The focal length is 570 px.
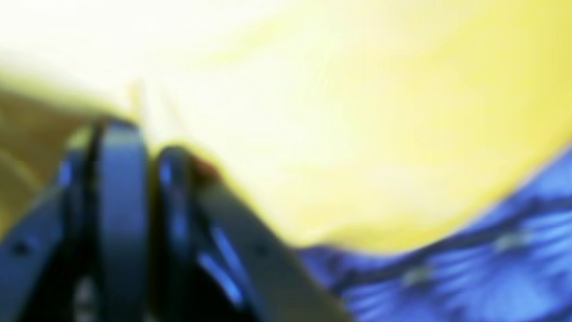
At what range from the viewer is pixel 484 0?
0.688 ft

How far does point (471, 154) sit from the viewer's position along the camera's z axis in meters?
0.197

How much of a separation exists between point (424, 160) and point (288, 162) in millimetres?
43

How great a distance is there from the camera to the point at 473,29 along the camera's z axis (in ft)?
0.682

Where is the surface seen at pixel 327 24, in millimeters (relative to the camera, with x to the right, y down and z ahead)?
(13, -49, 219)

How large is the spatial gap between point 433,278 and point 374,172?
3.8cm

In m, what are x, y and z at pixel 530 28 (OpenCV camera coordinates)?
(0.073, -0.040, 0.204)

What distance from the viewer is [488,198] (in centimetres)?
19.3

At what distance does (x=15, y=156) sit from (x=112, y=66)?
0.056 meters

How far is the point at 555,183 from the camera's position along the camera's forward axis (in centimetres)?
19.2

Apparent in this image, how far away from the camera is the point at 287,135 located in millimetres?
210

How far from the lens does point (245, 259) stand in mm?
81

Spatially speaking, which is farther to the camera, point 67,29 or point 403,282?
point 67,29

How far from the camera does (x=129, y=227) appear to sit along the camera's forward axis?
0.294 feet

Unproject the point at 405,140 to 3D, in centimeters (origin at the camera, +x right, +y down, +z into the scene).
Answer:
(3.7, -0.6, 20.2)

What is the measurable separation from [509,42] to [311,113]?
0.208ft

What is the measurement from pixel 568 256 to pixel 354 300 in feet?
0.198

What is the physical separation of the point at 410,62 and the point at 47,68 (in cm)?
15.0

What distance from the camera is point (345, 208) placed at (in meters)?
0.198

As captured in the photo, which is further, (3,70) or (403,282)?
(3,70)
